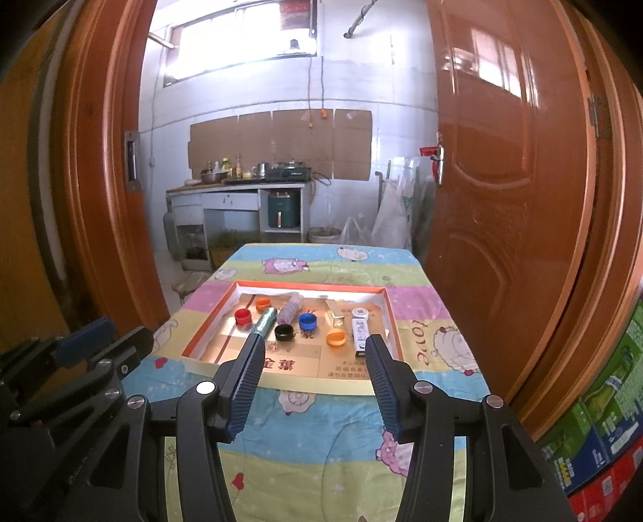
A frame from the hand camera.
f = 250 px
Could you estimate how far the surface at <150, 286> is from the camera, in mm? That's 370 millimeters.
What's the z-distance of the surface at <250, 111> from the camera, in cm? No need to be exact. Roughly 190 centimeters from the viewpoint.
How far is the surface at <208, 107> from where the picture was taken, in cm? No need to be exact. That's 188 centimeters.
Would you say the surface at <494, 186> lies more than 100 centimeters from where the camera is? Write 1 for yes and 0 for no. 0
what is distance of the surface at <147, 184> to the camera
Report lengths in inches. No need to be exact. Estimated at 89 inches.
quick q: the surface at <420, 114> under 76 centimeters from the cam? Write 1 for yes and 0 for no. 0
